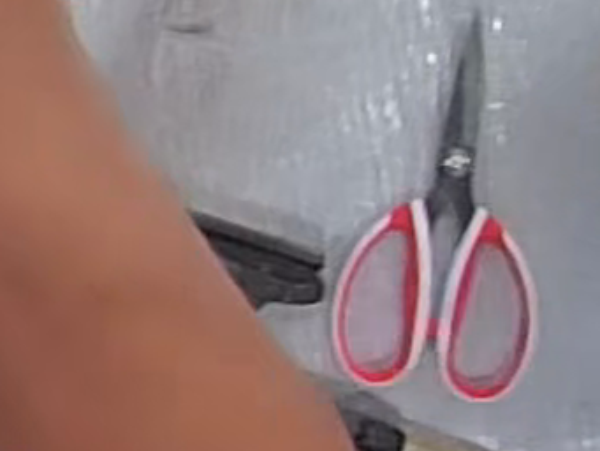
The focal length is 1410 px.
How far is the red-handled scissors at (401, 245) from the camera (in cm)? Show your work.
Edges: (474, 13), (471, 401)
True span across the view ≈ 19.5 cm
Span in pixels = sqrt((474 - 471)^2 + (401 - 13)^2) = 388 px
Depth = focal length * true span / span in pixels = 1410 * 19.5 / 388 = 70.9 cm
